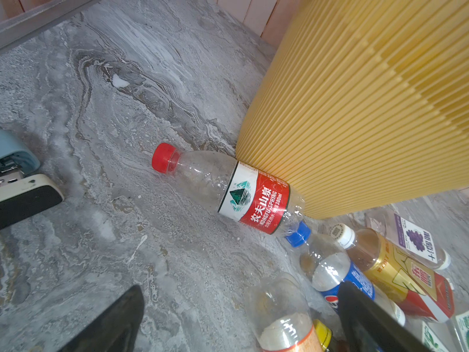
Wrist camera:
**A stop to keep the yellow cap at pixel (323, 331) from being shoved away by the gripper should go on which side of the yellow cap at pixel (323, 331), left or right, in the camera's view?**
Right.

**If the camera had to dodge the stapler at pixel (6, 196), which way should it dodge, right or left?**
Right.

**In a photo editor, should I drag the yellow cap at pixel (323, 331) right or left to bring it horizontally closer to the stapler at pixel (6, 196)?**
Left.

**If this photo were converted to a disparity image with closer points shown lighter, which would be darker, the stapler at pixel (6, 196) or the yellow cap at pixel (323, 331)?**
The yellow cap.

**Pulled directly away from the camera, would the yellow cap at pixel (323, 331) lead the way ahead of the stapler at pixel (6, 196)?**
Yes.

